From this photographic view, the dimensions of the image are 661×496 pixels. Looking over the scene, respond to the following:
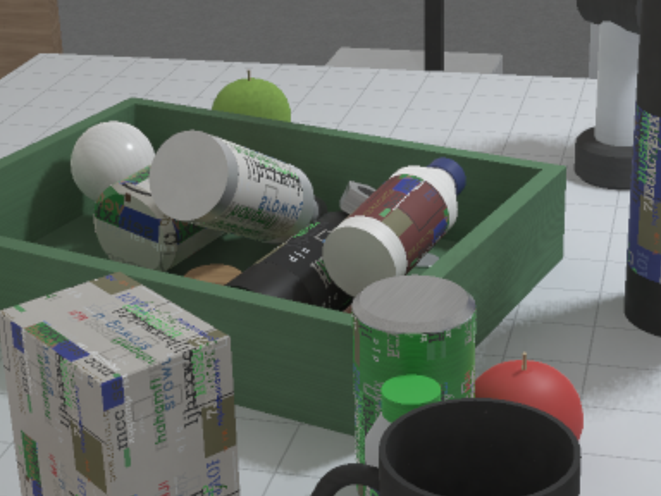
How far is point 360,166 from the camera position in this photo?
1.151 m

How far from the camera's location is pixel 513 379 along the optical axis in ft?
2.656

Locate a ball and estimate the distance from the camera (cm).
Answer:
[109,155], 111.9 cm

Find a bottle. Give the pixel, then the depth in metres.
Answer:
(231, 188), 0.983 metres

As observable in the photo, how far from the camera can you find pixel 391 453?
0.668 metres

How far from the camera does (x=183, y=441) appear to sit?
0.638 meters

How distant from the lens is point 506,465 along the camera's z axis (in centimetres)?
69.7

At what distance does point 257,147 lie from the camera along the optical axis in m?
1.195

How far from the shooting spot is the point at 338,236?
939mm

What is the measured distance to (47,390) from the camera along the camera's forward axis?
64.4cm

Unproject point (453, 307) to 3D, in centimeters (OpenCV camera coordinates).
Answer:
(6.5, 3.1, 76.0)
